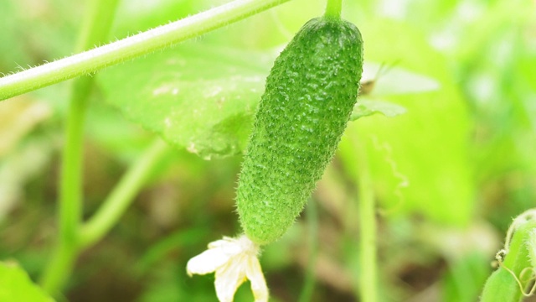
Query: Measure the width of the cucumber near column 298, row 125 from the image. No need to be exact.
Result: 1 inch.
Query: How long is it, the cucumber near column 298, row 125? No need to be exact.
Result: 3 inches.
Query: Who's closer to the camera, the cucumber near column 298, row 125 or the green vine stem near column 121, row 195?
Result: The cucumber.
Query: From this vantage point, how far off is the leaf near column 419, row 133? No need to be exact.
Result: 22 inches.
Query: Can you tell how far the green leaf near column 193, row 95 is from the camera? No need to be exact.
Result: 17 inches.
